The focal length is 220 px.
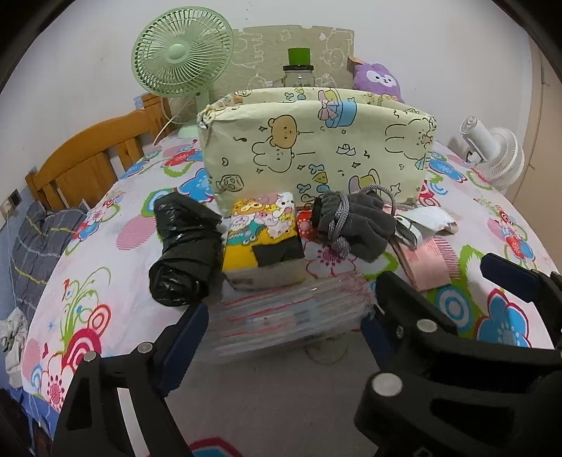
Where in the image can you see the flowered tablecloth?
(499, 218)

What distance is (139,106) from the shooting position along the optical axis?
1.493 ft

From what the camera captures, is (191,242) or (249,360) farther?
(191,242)

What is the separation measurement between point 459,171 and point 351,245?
1.028 ft

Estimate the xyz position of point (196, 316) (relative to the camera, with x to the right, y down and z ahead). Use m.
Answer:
(-0.041, 0.033, 0.092)

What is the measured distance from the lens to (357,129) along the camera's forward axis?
0.136 meters

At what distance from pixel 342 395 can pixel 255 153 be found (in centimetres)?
16.2

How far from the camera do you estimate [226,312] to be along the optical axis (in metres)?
0.126

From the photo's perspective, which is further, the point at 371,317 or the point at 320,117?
the point at 320,117

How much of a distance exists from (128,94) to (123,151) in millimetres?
200

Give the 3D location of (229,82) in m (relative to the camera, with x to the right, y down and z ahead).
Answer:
(-0.152, -0.462, 0.472)

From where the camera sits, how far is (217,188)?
16.8 cm

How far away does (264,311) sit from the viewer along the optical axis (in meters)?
0.122

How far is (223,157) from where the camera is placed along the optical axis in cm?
14.4

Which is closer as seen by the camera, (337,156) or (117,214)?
(337,156)

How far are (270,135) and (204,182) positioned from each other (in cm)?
14.3

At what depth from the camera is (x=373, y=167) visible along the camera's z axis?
0.528 feet

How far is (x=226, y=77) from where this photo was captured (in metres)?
0.459

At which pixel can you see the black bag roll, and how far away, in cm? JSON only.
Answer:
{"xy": [183, 253], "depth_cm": 12.2}

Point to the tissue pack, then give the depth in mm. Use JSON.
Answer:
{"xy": [265, 239], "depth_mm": 137}
